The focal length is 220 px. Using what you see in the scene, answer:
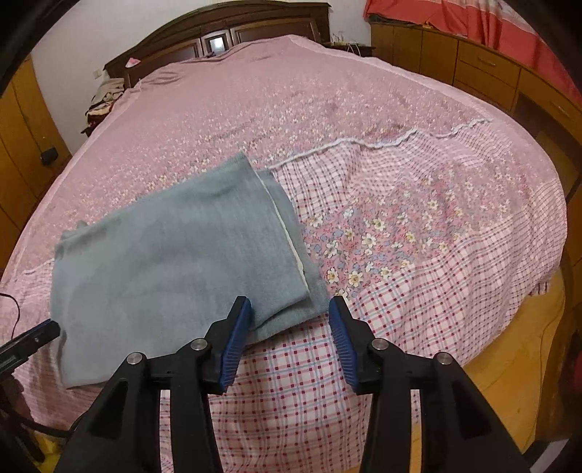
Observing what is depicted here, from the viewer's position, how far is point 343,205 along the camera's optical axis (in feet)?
0.592

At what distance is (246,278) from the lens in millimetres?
141

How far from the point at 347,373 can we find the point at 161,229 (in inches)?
6.89

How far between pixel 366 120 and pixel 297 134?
0.354 feet

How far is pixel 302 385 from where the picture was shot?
113mm

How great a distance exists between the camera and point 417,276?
13.4 centimetres

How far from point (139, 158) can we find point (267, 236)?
13.90 inches

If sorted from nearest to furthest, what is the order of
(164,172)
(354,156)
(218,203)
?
(218,203), (354,156), (164,172)

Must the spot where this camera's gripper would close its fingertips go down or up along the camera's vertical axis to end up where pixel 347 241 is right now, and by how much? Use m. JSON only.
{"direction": "up", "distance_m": 0.039}

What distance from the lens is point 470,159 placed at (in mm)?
201

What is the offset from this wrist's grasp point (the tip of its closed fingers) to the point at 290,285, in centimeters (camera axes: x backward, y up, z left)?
(-0.3, 1.3, 0.1)

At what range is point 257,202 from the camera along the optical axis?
16.9 centimetres

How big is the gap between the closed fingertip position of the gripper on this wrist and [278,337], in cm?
2.0

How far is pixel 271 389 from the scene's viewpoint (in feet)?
0.362

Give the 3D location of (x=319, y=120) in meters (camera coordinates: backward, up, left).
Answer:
(-0.279, 0.174, -0.041)

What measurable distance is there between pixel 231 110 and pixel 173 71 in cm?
128.1

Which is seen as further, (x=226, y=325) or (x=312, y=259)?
(x=312, y=259)

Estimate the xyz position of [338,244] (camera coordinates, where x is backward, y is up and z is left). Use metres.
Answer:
(-0.158, 0.000, -0.034)

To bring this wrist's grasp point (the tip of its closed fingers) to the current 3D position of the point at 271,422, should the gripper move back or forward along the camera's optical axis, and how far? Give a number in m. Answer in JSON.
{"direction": "back", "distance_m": 0.029}

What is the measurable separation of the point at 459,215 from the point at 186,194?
23.4 cm

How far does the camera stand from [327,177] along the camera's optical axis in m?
0.201

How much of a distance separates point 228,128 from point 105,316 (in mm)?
307

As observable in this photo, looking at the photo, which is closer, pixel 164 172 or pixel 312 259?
pixel 312 259

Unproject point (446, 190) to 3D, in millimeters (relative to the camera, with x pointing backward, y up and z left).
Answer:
(-164, 50, -140)

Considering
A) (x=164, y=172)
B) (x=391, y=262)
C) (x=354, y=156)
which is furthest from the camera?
(x=164, y=172)

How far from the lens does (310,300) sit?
131 millimetres

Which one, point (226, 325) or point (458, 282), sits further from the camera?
point (458, 282)
